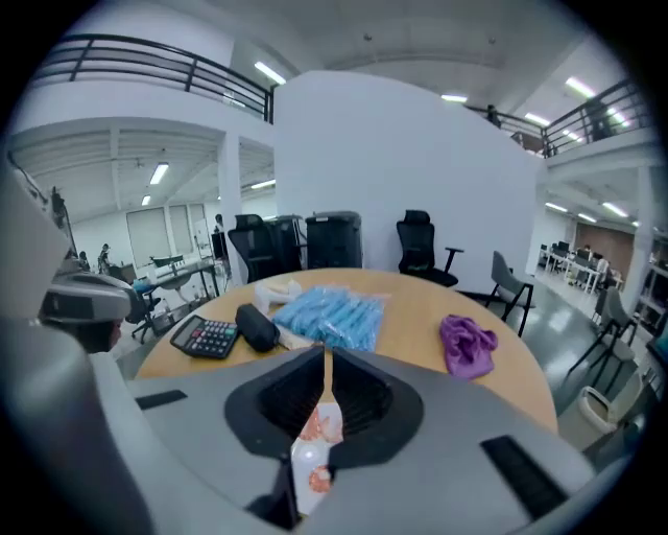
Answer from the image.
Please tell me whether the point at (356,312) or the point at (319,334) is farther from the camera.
point at (356,312)

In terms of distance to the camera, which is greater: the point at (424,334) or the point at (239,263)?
point at (239,263)

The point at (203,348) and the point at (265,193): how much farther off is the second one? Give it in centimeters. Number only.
348.9

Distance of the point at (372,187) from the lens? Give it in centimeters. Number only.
184.7

